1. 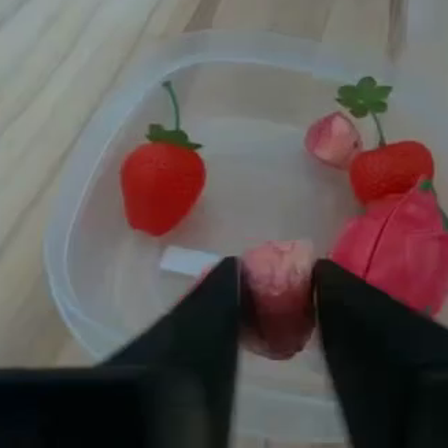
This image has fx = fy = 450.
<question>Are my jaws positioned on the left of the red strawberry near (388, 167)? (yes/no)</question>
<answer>Yes.</answer>
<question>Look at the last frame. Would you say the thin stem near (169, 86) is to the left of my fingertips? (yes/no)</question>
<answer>Yes.</answer>
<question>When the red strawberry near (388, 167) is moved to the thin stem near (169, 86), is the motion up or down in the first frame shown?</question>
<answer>Up.</answer>
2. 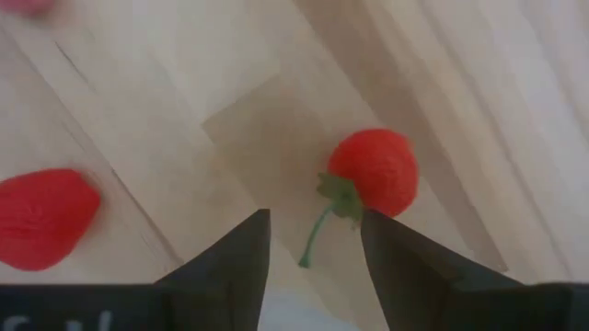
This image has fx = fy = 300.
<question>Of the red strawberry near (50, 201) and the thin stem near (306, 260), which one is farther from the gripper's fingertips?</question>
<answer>The red strawberry.</answer>
